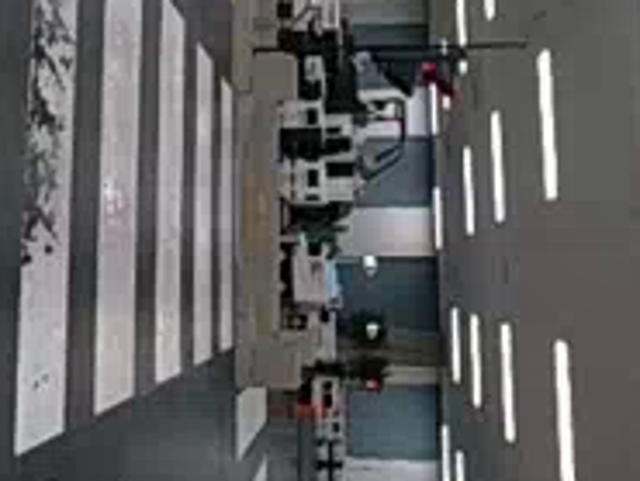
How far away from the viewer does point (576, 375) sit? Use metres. 6.14
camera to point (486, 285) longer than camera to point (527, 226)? Yes.
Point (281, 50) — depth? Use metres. 7.01
